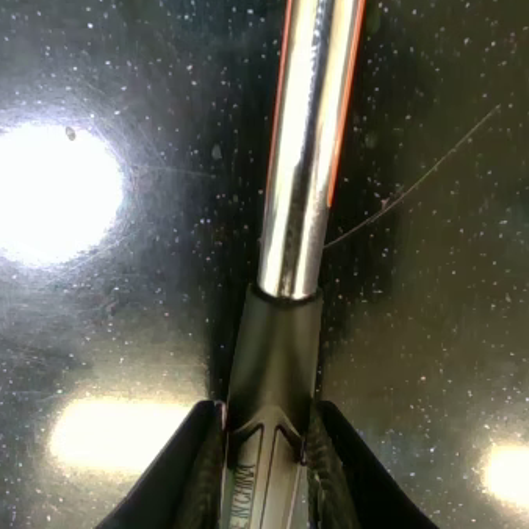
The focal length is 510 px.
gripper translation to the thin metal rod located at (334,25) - 0.010 meters to the right; 0.068 meters up; 0.005 meters forward
